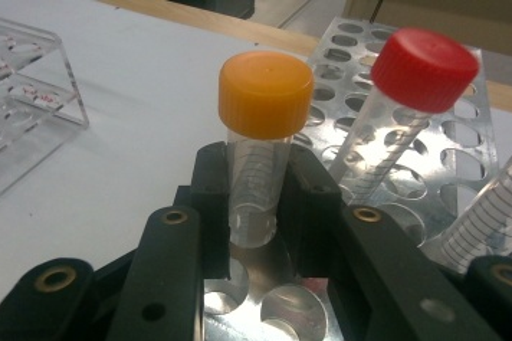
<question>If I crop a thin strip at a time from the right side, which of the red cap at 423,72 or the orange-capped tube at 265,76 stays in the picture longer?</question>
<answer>the orange-capped tube</answer>
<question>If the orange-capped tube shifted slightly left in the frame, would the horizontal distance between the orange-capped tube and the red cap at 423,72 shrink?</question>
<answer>no</answer>
